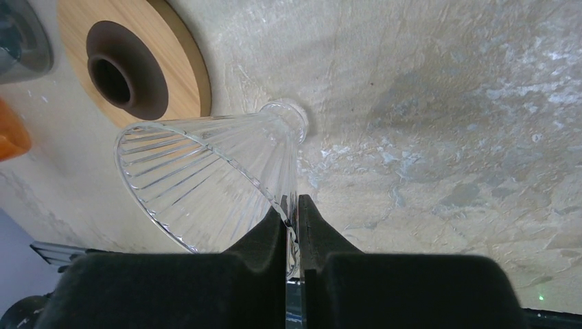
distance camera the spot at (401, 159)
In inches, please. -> 6.7 inches.
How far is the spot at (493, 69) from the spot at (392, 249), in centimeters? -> 13.4 centimeters.
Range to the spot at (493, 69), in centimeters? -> 12.7 centimeters.
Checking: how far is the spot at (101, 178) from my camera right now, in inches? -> 13.4 inches.
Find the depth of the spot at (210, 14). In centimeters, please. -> 16.6 centimeters.
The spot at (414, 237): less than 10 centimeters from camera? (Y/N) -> N.
